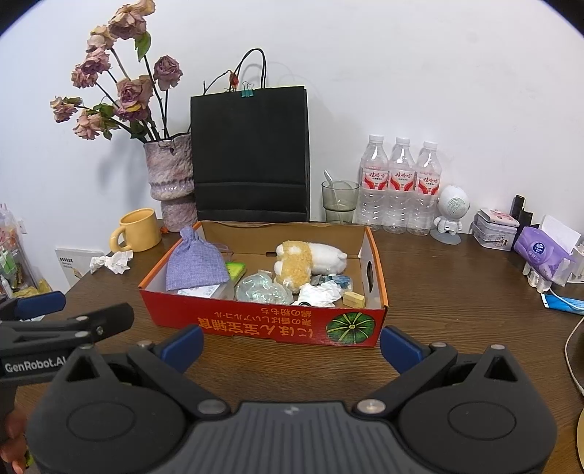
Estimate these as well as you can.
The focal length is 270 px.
Input: What distance separates the point at 422,334 from the camera (cm)? Tell me briefly.
Output: 34.9cm or so.
Input: Please give distance of the red cardboard box @ 256,321 from the purple cloth pouch @ 195,264. [cm] Tell me briefly.
Output: Around 13.6cm, point to point.
Input: When you look at this picture and think about how far things are from the camera, which would you say is nearer, the red cardboard box @ 256,321 or the purple cloth pouch @ 195,264? Answer in a sentence.
Output: It looks like the red cardboard box is nearer.
Input: Pick the nearer of the crumpled white tissue @ 111,261 and the yellow-white plush toy @ 307,261. Answer in a sentence.
Output: It's the yellow-white plush toy.
Input: Which one is less deep in the scene, the point at 459,363 or the point at 359,195? Tell me briefly.
Output: The point at 459,363, it seems.
